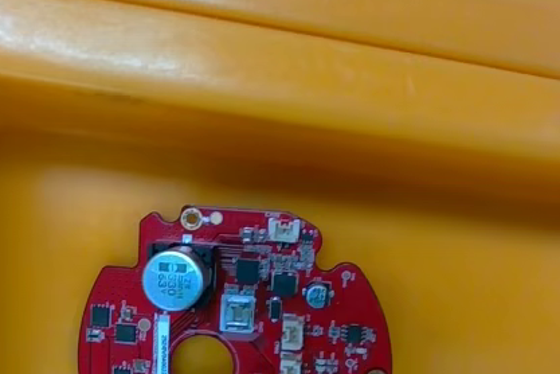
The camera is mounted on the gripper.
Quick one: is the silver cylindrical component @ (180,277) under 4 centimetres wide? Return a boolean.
true
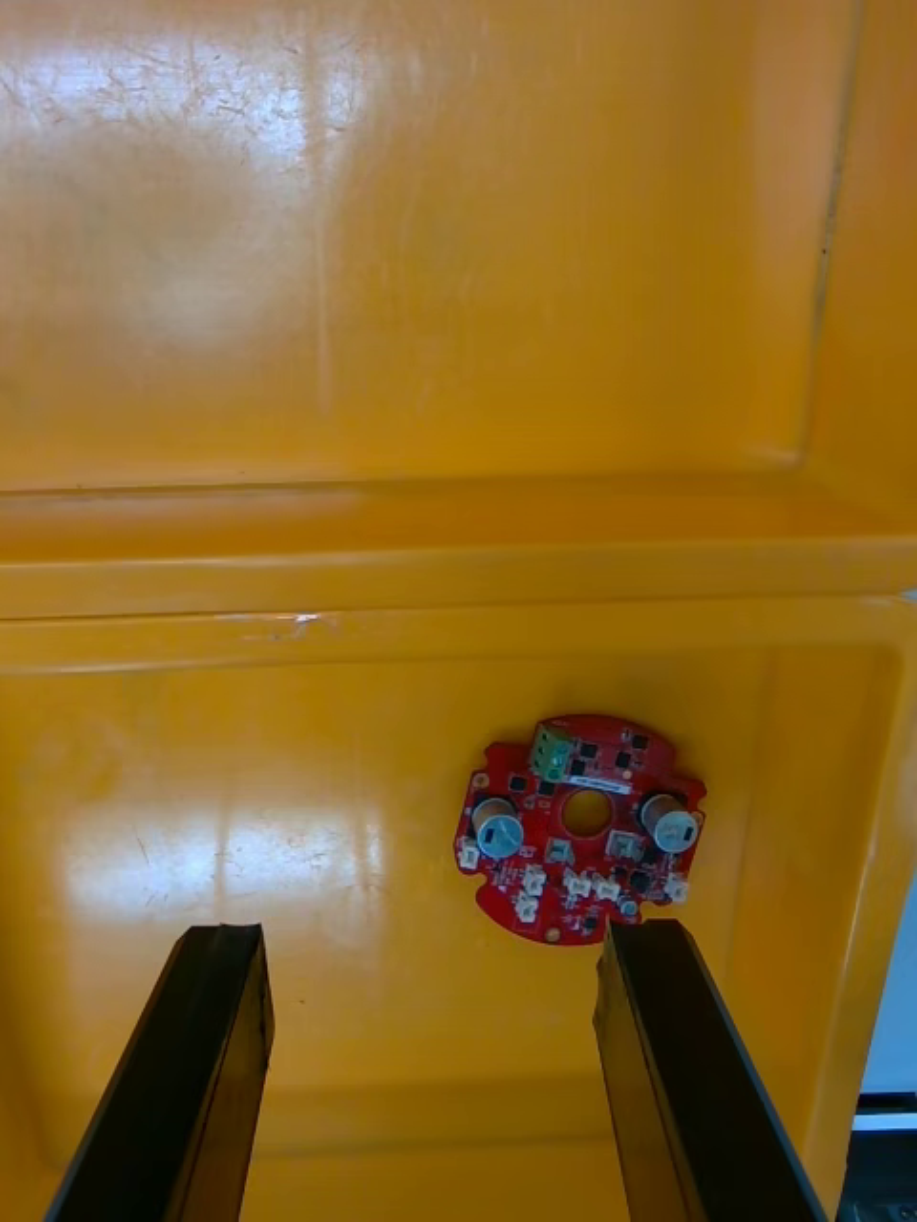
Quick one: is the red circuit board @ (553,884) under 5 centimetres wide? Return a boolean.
false
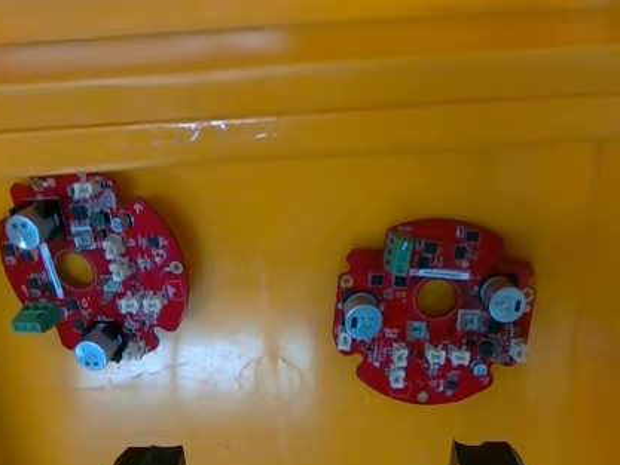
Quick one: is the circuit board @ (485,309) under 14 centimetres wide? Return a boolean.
true
